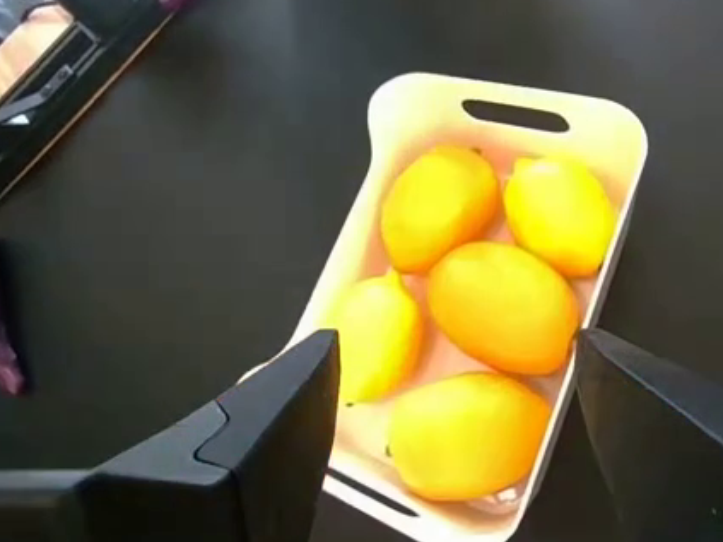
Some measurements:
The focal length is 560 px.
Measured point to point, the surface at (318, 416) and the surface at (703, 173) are 28.0 centimeters apart.
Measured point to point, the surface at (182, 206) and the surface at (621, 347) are 39.2 centimeters apart.
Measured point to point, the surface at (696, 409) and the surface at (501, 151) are 23.8 centimeters apart.
